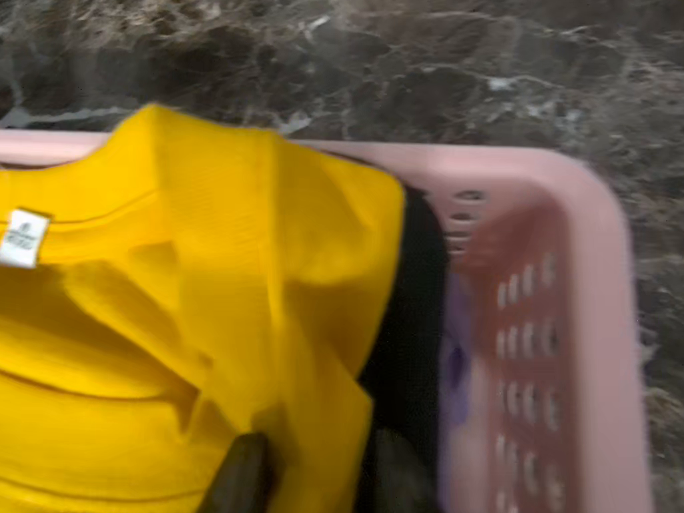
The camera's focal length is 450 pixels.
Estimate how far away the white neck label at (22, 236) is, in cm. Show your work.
Actual span ≈ 1.8 cm
Opposite edges: (13, 267), (31, 211)
Span in pixels = √((31 - 13)² + (267 - 211)²) = 59 px
Depth = focal length × actual span / span in pixels = 450 × 1.8 / 59 = 13.7 cm
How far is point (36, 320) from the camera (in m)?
0.134
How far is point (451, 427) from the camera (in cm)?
15.9
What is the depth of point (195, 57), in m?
0.243
